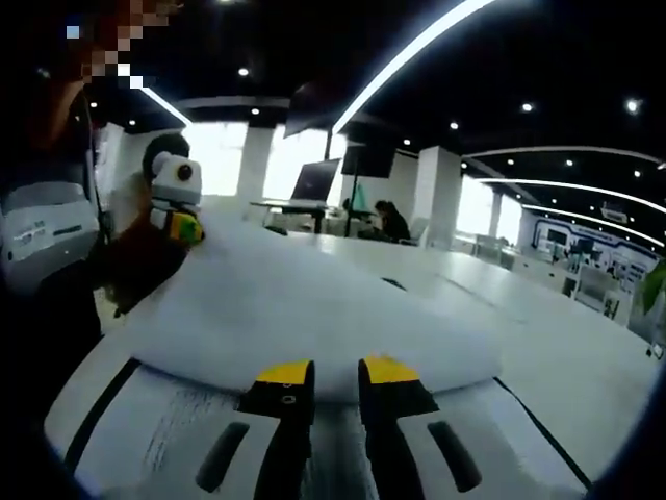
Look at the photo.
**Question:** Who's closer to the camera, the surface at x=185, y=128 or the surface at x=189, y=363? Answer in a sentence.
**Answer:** Of the two, the surface at x=185, y=128 and the surface at x=189, y=363, the one nearest the camera is the surface at x=189, y=363.

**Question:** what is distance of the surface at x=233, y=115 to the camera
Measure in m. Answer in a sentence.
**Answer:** The distance between the lens and the surface at x=233, y=115 is 3.67 m.

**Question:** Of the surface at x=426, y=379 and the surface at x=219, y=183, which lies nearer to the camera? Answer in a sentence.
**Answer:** Between the surface at x=426, y=379 and the surface at x=219, y=183, the lens is nearest to the surface at x=426, y=379.

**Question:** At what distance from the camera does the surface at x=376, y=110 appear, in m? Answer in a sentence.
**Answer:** The depth at the surface at x=376, y=110 is 3.35 m.

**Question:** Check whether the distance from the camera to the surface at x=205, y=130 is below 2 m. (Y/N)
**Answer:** N.

